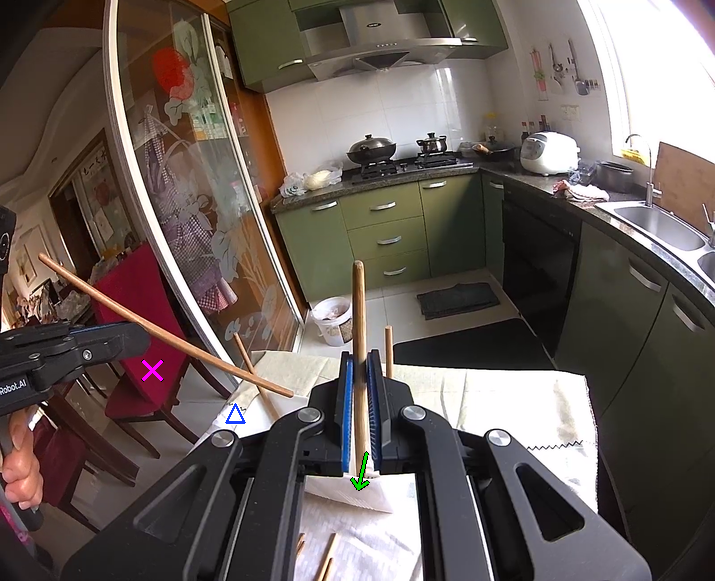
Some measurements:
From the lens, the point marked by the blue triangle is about 42 centimetres away.
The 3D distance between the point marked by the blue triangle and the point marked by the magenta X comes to 76 centimetres.
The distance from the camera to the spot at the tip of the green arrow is 18 centimetres.
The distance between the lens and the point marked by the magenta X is 86 centimetres.
